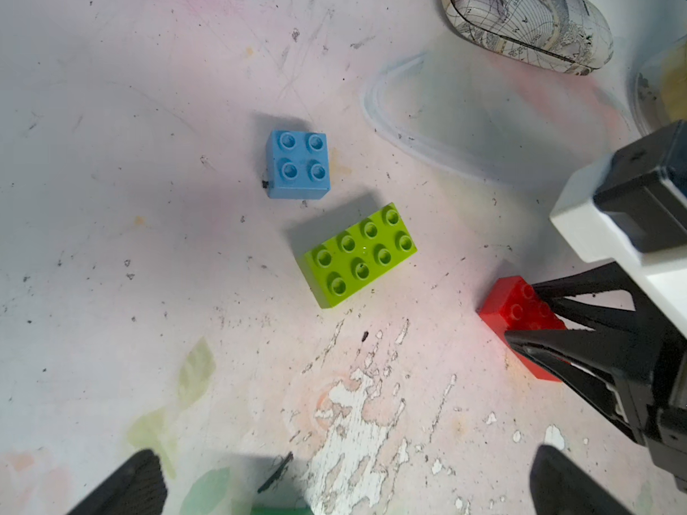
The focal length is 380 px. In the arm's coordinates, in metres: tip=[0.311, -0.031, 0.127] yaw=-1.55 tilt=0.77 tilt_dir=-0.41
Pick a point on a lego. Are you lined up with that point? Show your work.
Lego: at (298, 164)
Where the gripper would land if lowered vertically: (263, 384)
Gap right in the image ≈ 0.010 m
Gap up in the image ≈ 0.111 m
Image right, in the arm's axes = (cos(yaw), sin(yaw)) = (cos(-1.55), sin(-1.55)) = (0.021, -1.000)
Image up, in the arm's axes = (-sin(yaw), cos(yaw)) = (1.000, 0.021)
Move = gap right × image right + gap up × image up = 0.010 × (0.021, -1.000) + 0.111 × (1.000, 0.021) = (0.111, -0.008) m
Target = tip + move = (0.311, -0.031) + (0.111, -0.008) = (0.422, -0.039) m
Distance to move = √(0.111² + (-0.008)²) = 0.111 m
Lined up (within 0.02 m)? 0.111 ≥ 0.02, so no
